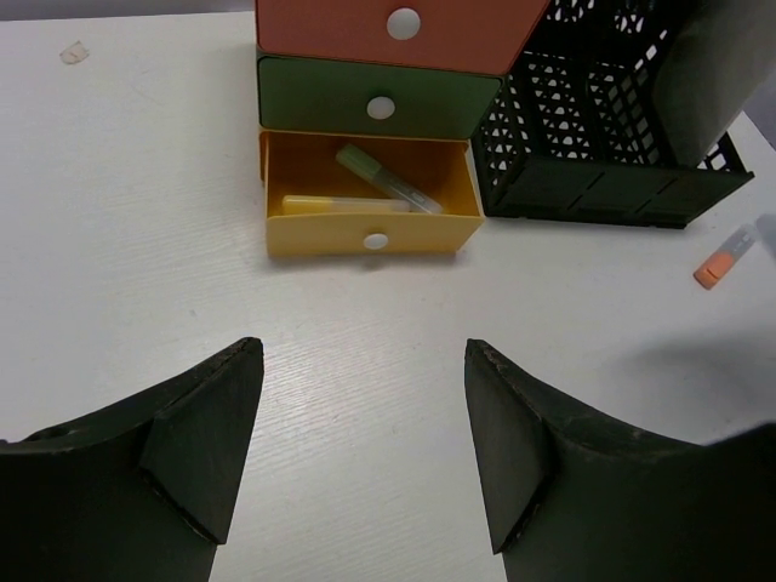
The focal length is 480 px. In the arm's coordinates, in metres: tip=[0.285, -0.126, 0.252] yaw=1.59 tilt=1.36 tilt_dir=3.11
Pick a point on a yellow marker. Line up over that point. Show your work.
Yellow marker: at (300, 203)
Where the gripper would land: (299, 457)
Gap right in the image ≈ -0.019 m
Gap up in the image ≈ 0.213 m
Image right, in the arm's axes = (cos(yaw), sin(yaw)) = (cos(1.59), sin(1.59)) = (-0.019, 1.000)
Image up, in the arm's axes = (-sin(yaw), cos(yaw)) = (-1.000, -0.019)
Move = gap right × image right + gap up × image up = -0.019 × (-0.019, 1.000) + 0.213 × (-1.000, -0.019) = (-0.213, -0.023) m
Target = tip + move = (0.285, -0.126) + (-0.213, -0.023) = (0.072, -0.149) m
Distance to move = √((-0.213)² + (-0.023)²) = 0.214 m
Lined up before the move (within 0.02 m)? 0.214 ≥ 0.02, so no
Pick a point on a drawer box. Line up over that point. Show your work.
Drawer box: at (300, 166)
Where the gripper would land: (299, 457)
Gap right in the image ≈ -0.022 m
Gap up in the image ≈ 0.268 m
Image right, in the arm's axes = (cos(yaw), sin(yaw)) = (cos(1.59), sin(1.59)) = (-0.019, 1.000)
Image up, in the arm's axes = (-sin(yaw), cos(yaw)) = (-1.000, -0.019)
Move = gap right × image right + gap up × image up = -0.022 × (-0.019, 1.000) + 0.268 × (-1.000, -0.019) = (-0.268, -0.027) m
Target = tip + move = (0.285, -0.126) + (-0.268, -0.027) = (0.017, -0.153) m
Distance to move = √((-0.268)² + (-0.027)²) = 0.269 m
Lined up before the move (within 0.02 m)? 0.269 ≥ 0.02, so no
